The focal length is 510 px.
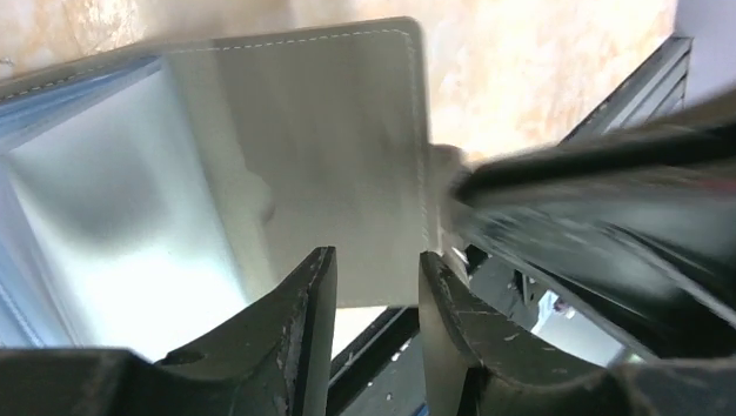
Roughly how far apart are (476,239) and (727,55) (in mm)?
598

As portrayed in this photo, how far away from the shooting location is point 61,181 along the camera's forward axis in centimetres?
14.2

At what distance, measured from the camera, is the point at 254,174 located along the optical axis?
0.170 meters

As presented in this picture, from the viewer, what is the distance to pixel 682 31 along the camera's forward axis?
0.578 m

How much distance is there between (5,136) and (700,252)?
0.178 metres

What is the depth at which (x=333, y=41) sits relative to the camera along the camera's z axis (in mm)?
144

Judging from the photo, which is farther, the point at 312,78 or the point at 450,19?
the point at 450,19

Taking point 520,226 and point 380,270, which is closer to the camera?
point 520,226

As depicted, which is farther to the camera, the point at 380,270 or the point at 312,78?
the point at 380,270

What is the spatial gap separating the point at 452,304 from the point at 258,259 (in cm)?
10.6

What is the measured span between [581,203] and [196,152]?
0.120 metres

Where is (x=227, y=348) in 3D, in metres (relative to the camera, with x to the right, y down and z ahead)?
(-0.021, 0.021, 0.077)

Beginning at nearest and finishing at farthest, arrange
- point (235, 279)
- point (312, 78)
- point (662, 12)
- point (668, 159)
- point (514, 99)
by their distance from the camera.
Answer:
point (668, 159) < point (312, 78) < point (235, 279) < point (514, 99) < point (662, 12)

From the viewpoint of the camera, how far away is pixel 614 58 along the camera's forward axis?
1.391 feet

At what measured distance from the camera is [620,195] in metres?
0.118

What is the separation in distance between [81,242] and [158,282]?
3.0cm

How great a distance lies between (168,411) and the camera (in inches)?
1.63

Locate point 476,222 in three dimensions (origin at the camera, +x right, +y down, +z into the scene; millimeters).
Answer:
(28, 4, 130)

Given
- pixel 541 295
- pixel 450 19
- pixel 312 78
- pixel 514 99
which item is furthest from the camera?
pixel 541 295

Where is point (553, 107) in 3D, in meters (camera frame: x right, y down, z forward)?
(0.133, -0.072, 0.361)

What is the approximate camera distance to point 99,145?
0.482 ft

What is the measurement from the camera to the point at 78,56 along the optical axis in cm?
13.7

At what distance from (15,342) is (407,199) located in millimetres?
120
